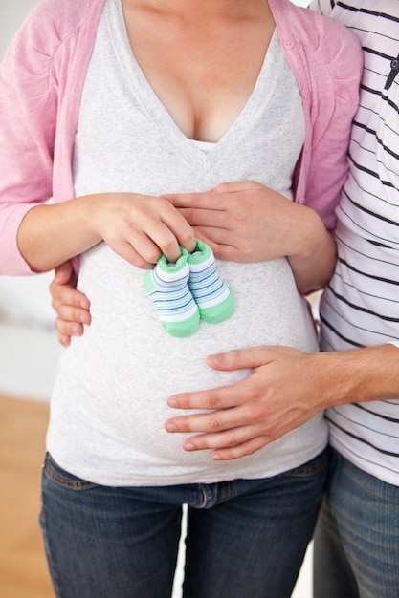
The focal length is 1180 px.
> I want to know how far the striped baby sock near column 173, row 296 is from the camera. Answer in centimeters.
124.8 centimeters
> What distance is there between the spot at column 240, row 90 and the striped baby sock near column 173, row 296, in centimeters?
28.1 centimeters
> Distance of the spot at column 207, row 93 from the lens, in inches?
53.8 inches
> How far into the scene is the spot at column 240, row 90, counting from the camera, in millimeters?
1372 millimeters
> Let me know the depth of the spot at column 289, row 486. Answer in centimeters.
140.3 centimeters
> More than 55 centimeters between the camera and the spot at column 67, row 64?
yes
